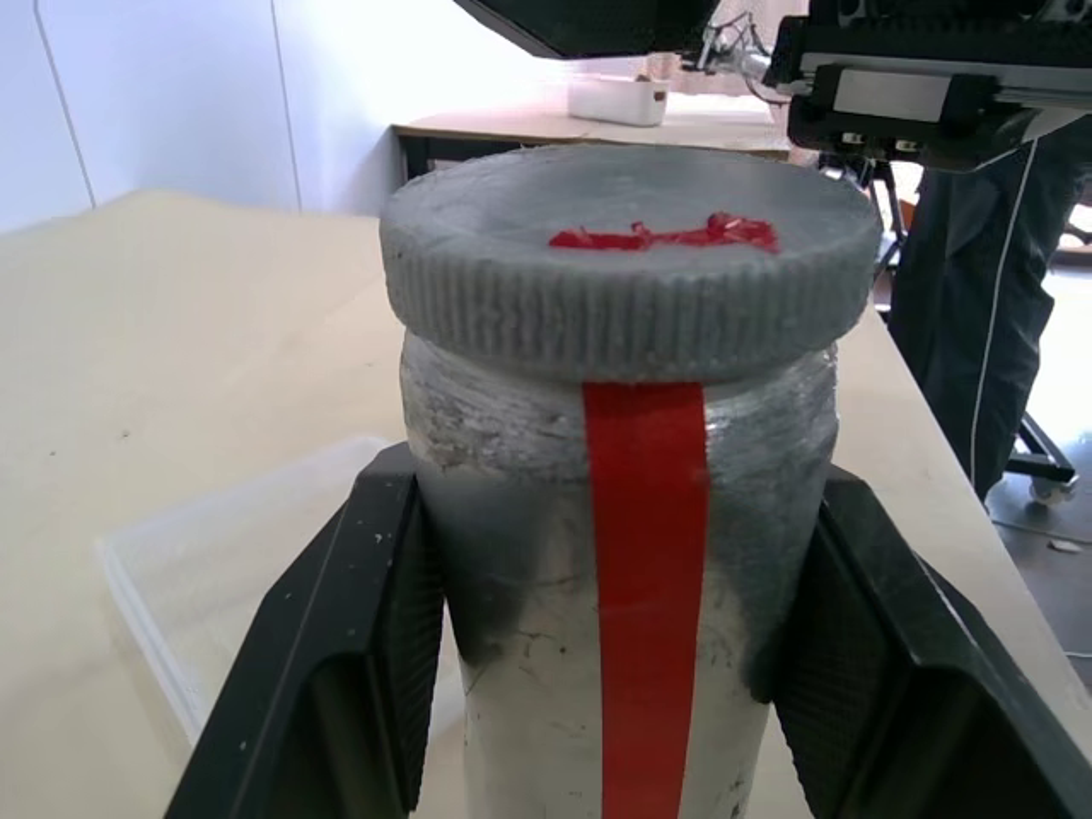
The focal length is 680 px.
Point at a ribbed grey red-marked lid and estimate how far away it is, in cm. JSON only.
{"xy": [480, 282], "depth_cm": 5.6}
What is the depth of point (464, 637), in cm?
7.7
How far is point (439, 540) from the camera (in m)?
0.072
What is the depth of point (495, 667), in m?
0.075
